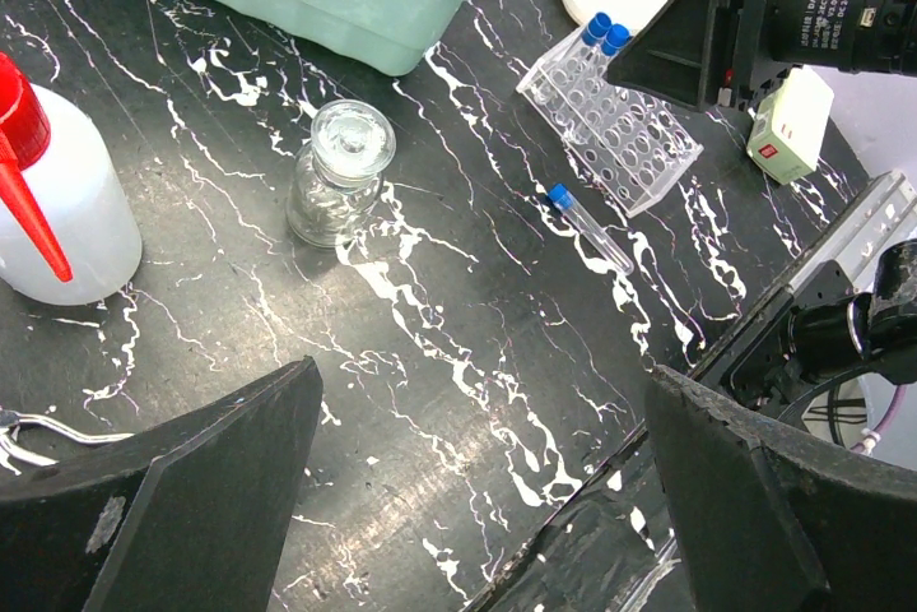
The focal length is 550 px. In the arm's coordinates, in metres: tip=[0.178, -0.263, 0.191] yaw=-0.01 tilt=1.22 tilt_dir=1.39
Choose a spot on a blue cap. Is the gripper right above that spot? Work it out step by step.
Blue cap: at (618, 35)
Where the gripper would land: (345, 431)
Offset right in the image ~ 0.132 m
Offset up in the image ~ 0.243 m
Image right, in the arm's axes = (cos(yaw), sin(yaw)) = (cos(-0.01), sin(-0.01)) = (1.000, -0.010)
Image up, in the arm's axes = (-sin(yaw), cos(yaw)) = (0.010, 1.000)
Move = offset right * image right + offset up * image up = 0.132 * (1.000, -0.010) + 0.243 * (0.010, 1.000) = (0.134, 0.242) m
New position = tip + move = (0.178, -0.263) + (0.134, 0.242) = (0.312, -0.021) m
Length of the move = sqrt(0.134**2 + 0.242**2) = 0.277 m
Lined up (within 0.02 m)? 0.277 >= 0.02, so no
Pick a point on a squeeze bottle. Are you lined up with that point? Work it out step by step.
Squeeze bottle: at (49, 230)
Where the gripper would land: (345, 431)
Offset right in the image ~ -0.112 m
Offset up in the image ~ 0.039 m
Image right, in the arm's axes = (cos(yaw), sin(yaw)) = (cos(-0.01), sin(-0.01)) = (1.000, -0.010)
Image up, in the arm's axes = (-sin(yaw), cos(yaw)) = (0.010, 1.000)
Move = offset right * image right + offset up * image up = -0.112 * (1.000, -0.010) + 0.039 * (0.010, 1.000) = (-0.112, 0.040) m
New position = tip + move = (0.178, -0.263) + (-0.112, 0.040) = (0.066, -0.223) m
Length of the move = sqrt((-0.112)**2 + 0.040**2) = 0.119 m
Lined up (within 0.02 m)? 0.119 >= 0.02, so no
